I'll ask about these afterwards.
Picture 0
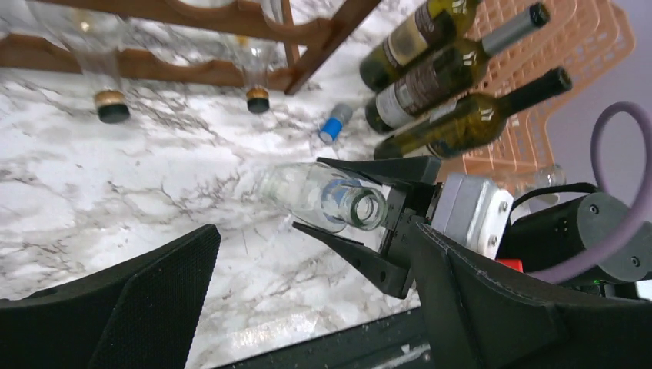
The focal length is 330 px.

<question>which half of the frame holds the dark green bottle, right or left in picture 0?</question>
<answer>right</answer>
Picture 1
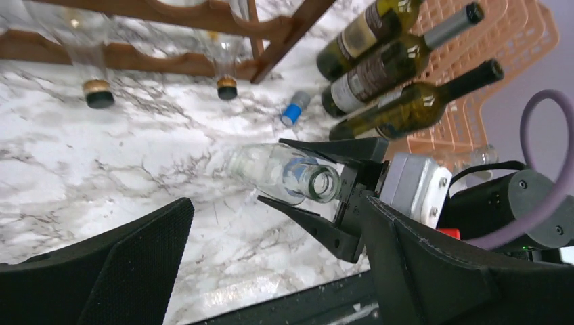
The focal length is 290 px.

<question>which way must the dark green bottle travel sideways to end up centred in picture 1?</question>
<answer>left</answer>
